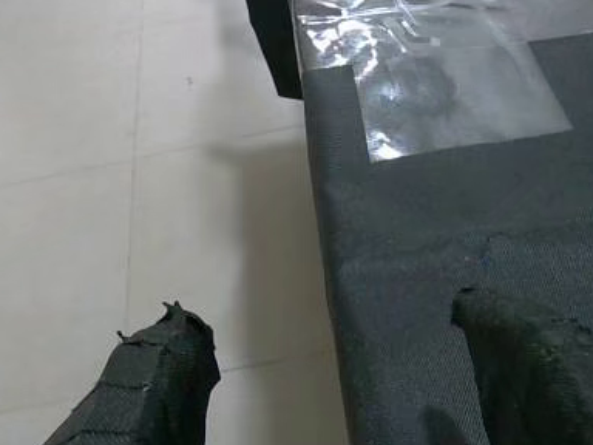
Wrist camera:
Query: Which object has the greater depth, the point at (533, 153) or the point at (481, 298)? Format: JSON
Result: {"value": "point at (533, 153)"}
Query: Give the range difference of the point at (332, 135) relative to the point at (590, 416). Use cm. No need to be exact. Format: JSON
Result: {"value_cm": 13}
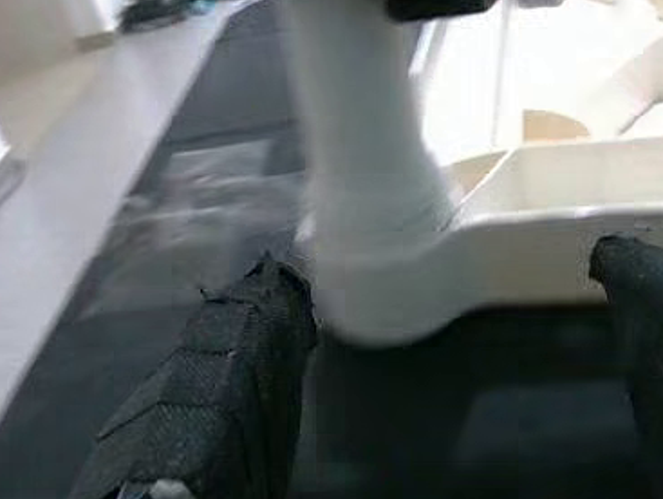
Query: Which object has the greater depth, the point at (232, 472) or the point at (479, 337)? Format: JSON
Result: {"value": "point at (479, 337)"}
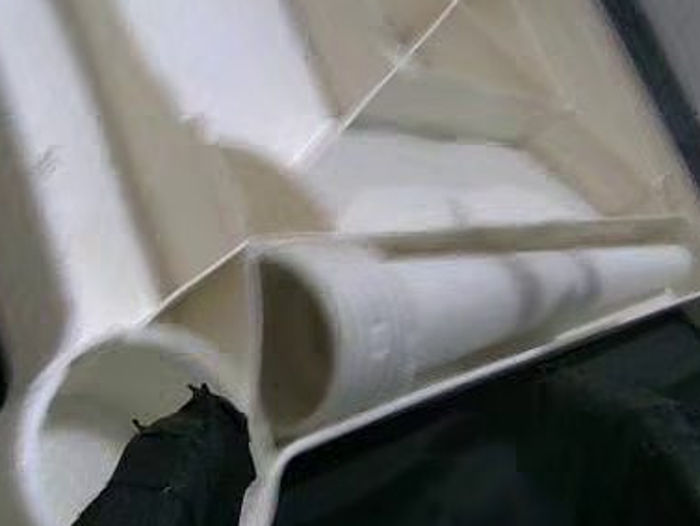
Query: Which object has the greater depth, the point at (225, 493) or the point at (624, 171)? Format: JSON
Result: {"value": "point at (624, 171)"}
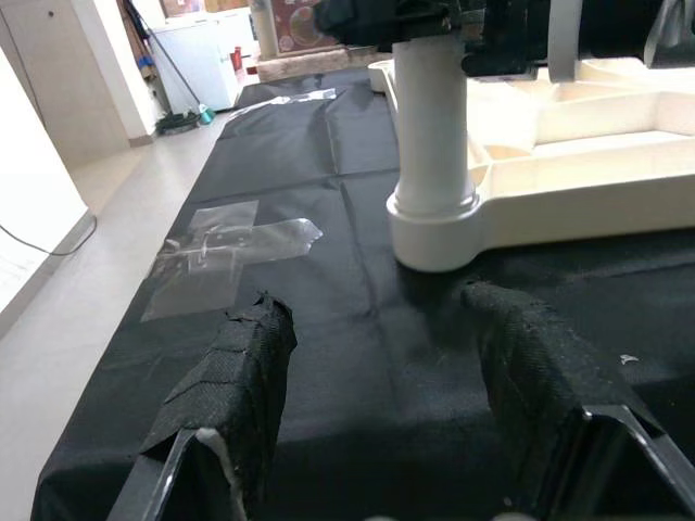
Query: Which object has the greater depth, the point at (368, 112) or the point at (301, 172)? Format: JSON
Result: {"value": "point at (368, 112)"}
